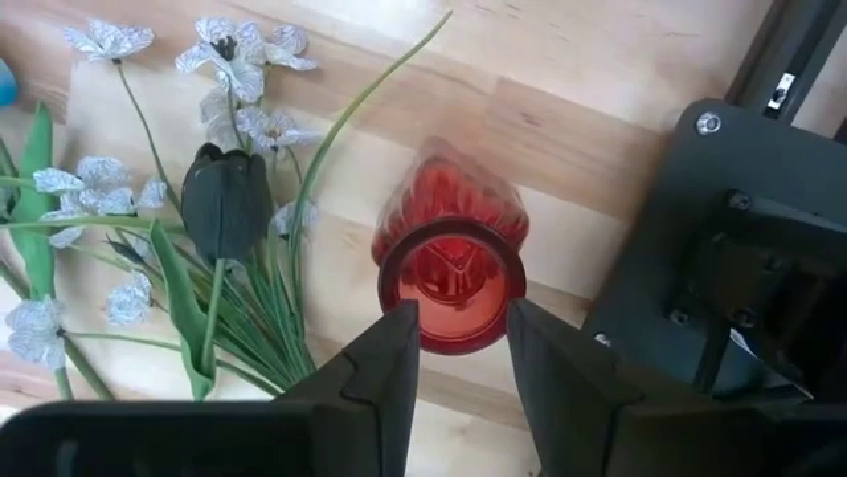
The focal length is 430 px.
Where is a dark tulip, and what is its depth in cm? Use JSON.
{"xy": [228, 207], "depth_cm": 16.9}
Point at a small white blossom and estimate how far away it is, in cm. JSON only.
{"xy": [110, 41], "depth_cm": 19.0}
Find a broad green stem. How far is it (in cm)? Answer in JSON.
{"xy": [221, 260], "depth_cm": 19.0}
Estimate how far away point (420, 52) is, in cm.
19.4
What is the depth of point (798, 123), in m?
0.196
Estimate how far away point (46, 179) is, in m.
0.178
